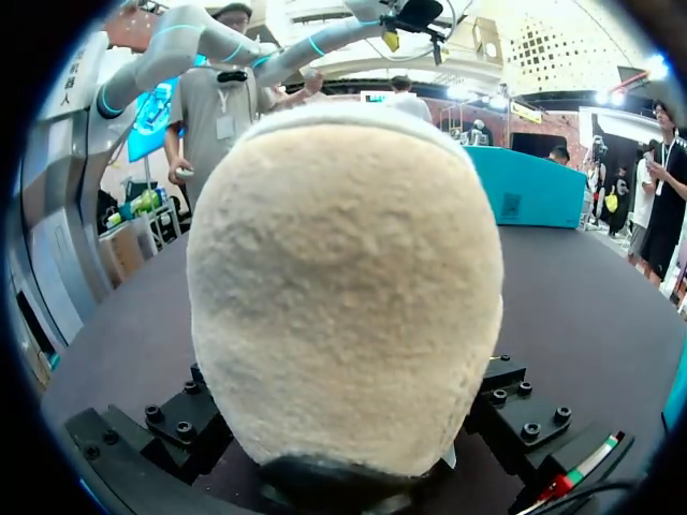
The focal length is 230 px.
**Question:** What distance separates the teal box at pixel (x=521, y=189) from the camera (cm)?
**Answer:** Along the camera's viewing axis, the teal box at pixel (x=521, y=189) is 31.8 cm out.

